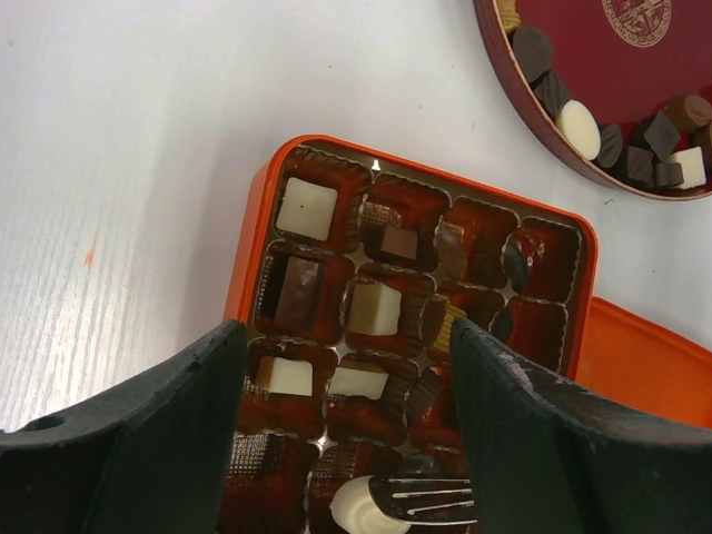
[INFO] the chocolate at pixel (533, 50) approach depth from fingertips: 206 mm
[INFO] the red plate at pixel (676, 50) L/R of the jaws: right
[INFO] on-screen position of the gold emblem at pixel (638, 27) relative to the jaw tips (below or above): above
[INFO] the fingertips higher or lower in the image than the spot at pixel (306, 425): higher
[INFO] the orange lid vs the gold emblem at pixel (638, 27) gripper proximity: the orange lid
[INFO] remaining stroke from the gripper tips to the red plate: 274 mm
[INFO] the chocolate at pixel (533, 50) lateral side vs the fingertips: right
